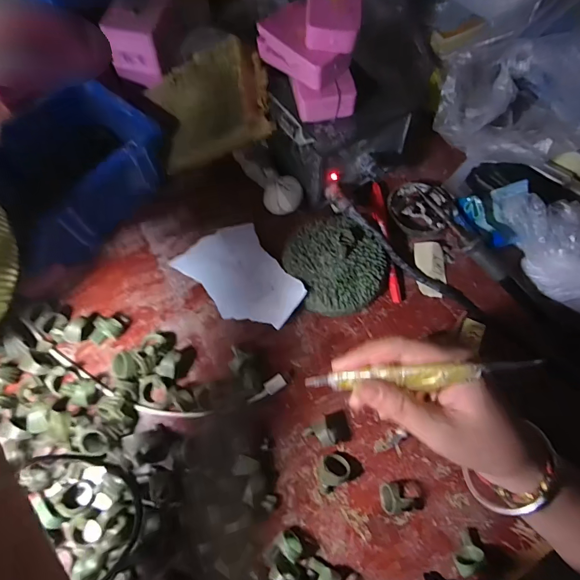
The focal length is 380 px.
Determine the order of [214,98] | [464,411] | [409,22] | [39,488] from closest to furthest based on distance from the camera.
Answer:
[464,411] → [39,488] → [214,98] → [409,22]

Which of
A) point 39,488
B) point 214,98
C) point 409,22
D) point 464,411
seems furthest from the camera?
point 409,22

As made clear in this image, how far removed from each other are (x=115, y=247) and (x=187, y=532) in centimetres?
27.7

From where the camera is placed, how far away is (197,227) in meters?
0.419

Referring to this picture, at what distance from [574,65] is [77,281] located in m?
0.536

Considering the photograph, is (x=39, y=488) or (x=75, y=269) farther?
(x=75, y=269)

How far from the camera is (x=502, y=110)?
0.409 meters

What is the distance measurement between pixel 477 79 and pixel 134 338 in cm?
46.7

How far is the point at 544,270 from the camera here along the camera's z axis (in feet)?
1.259

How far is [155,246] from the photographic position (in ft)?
1.348

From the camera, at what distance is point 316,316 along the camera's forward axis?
384 mm

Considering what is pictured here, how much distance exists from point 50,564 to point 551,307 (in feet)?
1.439

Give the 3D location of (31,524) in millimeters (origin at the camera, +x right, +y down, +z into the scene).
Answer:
(-129, 117, 195)

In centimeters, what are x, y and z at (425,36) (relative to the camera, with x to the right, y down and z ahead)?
(16.5, -30.8, 45.8)

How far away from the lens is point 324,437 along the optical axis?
12.72 inches

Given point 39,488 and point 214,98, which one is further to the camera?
point 214,98

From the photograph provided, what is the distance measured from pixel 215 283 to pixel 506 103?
368 millimetres

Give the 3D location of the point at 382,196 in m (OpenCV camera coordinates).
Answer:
(0.104, -0.104, 0.425)

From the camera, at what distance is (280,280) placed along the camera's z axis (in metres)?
0.382

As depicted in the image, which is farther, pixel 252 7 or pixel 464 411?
pixel 252 7

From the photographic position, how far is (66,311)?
1.257 ft

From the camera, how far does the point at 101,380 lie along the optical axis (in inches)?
14.24

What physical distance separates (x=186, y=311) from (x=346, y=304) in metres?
0.160
